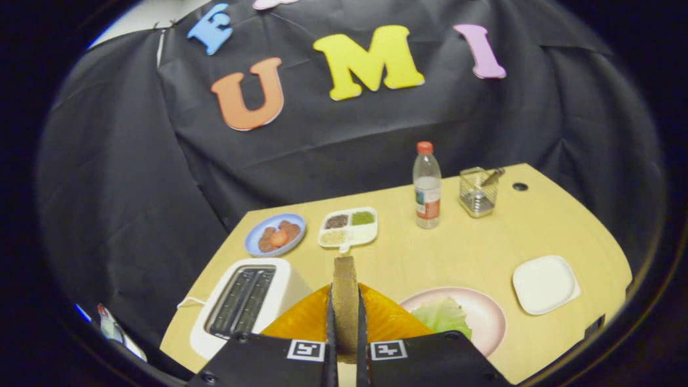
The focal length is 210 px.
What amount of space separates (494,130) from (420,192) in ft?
1.958

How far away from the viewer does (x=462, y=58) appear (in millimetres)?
560

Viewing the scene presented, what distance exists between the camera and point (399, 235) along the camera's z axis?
500 millimetres

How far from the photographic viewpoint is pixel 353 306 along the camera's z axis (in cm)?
10.0

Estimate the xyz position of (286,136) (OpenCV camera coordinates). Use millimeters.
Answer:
(-226, -256, 783)

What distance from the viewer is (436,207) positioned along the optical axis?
459 millimetres

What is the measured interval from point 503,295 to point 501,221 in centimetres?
25.2

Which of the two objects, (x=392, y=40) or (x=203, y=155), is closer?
(x=392, y=40)

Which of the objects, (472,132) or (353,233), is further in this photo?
(472,132)

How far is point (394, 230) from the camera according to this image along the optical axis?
0.524 metres

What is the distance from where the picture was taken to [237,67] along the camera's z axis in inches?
25.70

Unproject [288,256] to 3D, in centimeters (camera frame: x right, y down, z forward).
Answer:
(-14.5, 18.8, 51.7)

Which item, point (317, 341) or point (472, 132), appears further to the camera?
point (472, 132)

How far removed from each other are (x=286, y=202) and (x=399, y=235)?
1.833ft

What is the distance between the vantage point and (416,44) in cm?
56.9

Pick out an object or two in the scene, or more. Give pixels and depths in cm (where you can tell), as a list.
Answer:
- water bottle (427, 186)
- wire holder (478, 191)
- leafy greens (445, 314): 24.5 cm
- orange ribbed dish (386, 318): 8.7 cm
- pink plate (487, 318): 21.1 cm
- white toaster (246, 302): 20.0 cm

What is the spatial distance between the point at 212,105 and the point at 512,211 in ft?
3.920

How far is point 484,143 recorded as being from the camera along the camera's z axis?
0.725m
